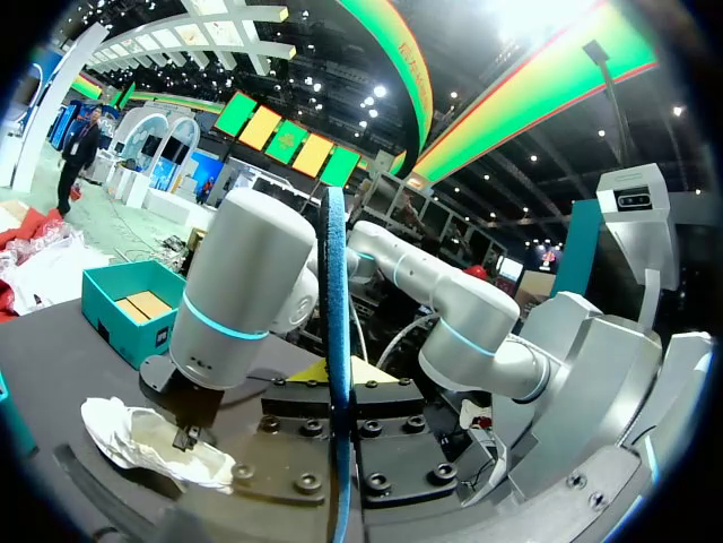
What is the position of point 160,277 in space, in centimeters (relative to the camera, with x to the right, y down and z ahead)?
(-72.8, 2.6, 69.0)

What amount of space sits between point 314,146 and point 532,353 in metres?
7.03

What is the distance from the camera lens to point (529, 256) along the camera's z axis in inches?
254.15

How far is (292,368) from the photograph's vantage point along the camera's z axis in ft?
2.75

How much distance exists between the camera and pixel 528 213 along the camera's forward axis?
19.732 feet

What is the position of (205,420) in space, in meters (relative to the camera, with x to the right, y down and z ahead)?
(-0.178, 0.179, 0.204)

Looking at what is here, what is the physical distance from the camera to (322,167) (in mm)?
6314

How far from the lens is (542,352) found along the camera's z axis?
353 mm

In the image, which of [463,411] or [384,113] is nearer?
[463,411]

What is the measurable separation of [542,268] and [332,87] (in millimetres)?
8120

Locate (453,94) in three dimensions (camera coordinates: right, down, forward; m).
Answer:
(2.119, -3.722, 3.711)

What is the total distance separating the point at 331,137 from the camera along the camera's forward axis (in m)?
6.36

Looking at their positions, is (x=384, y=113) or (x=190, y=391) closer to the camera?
(x=190, y=391)

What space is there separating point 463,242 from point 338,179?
15.823 ft

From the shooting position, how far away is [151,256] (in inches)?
98.78

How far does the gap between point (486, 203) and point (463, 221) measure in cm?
549.8

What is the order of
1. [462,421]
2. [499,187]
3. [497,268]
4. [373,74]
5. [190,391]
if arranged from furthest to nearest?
1. [499,187]
2. [373,74]
3. [497,268]
4. [462,421]
5. [190,391]

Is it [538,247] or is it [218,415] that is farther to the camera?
[538,247]

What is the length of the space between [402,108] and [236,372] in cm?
533.2

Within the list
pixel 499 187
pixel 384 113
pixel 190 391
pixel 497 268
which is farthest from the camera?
pixel 499 187

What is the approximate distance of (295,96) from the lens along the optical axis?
5466mm

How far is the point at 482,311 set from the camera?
0.33 metres

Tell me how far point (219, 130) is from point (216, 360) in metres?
7.56
